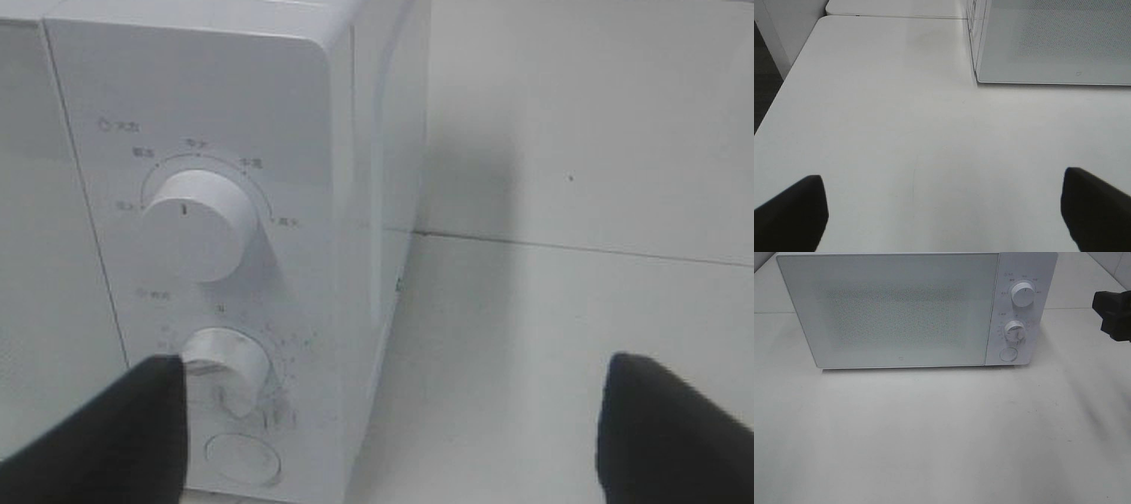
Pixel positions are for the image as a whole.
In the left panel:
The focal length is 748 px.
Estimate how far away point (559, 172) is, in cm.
64.5
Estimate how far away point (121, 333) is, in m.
0.314
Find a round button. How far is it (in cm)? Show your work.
Location: (241, 456)
Edges: (206, 460), (278, 460)
Span in pixels = 278 − 206 = 72 px
Physical span ≈ 3.5 cm
Distance = focal length × physical span / span in pixels = 748 × 3.5 / 72 = 36.4 cm
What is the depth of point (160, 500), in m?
0.106
